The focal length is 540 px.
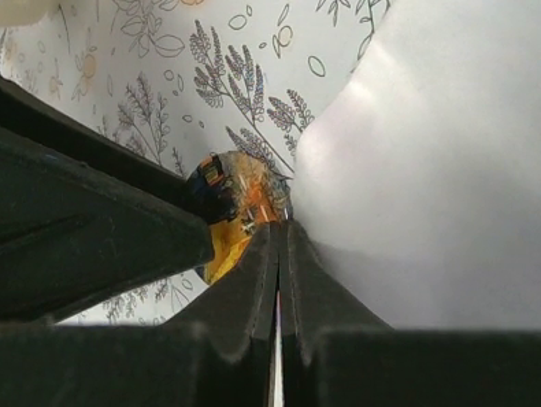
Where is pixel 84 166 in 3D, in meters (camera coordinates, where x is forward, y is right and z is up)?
(0.144, -0.050, 0.010)

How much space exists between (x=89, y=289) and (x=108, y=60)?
0.410 ft

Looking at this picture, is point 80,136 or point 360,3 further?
point 80,136

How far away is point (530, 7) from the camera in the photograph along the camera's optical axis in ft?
0.34

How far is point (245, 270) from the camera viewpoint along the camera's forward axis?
0.346ft

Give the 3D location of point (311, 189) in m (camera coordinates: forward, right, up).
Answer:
(0.150, 0.012, 0.004)

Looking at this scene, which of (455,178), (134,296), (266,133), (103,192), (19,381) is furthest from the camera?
(134,296)

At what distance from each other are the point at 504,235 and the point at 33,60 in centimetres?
27.9

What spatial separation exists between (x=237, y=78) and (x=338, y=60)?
0.04 meters

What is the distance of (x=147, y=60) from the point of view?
0.21m

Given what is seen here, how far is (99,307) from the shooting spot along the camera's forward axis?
248 mm

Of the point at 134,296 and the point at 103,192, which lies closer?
the point at 103,192

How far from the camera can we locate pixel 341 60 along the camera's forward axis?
0.14 meters

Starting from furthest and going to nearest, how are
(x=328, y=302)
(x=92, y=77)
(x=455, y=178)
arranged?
1. (x=92, y=77)
2. (x=455, y=178)
3. (x=328, y=302)

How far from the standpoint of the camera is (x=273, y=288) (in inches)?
3.86

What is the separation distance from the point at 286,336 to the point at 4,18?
25.2 cm

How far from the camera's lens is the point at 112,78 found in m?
0.23

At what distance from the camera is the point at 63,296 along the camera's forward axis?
148mm

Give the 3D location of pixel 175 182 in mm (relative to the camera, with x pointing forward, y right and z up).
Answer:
(176, -31, 7)

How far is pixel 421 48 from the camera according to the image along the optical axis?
122mm

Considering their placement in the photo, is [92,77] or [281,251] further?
[92,77]

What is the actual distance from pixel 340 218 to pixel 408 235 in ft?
0.07

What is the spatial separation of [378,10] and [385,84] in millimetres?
20
